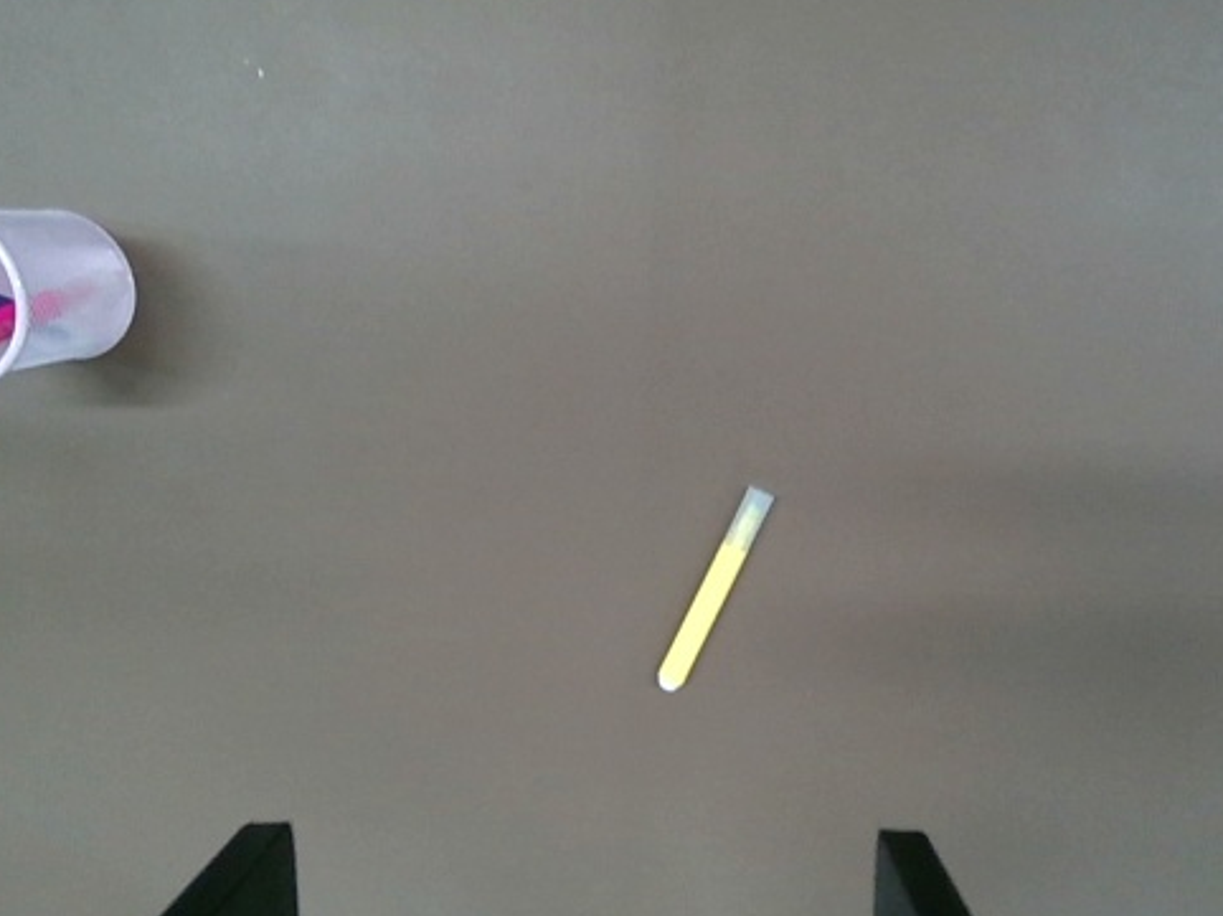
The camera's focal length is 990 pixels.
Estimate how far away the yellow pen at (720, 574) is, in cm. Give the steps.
True size ≈ 13.4 cm
Opposite edges: (665, 690), (761, 491)
Size in pixels = √((761 − 665)² + (690 − 491)²) = 221 px
Depth = focal length × true size ÷ size in pixels = 990 × 13.4 ÷ 221 = 60.0 cm
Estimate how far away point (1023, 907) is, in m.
0.619
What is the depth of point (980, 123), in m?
0.507
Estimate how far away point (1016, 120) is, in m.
0.505
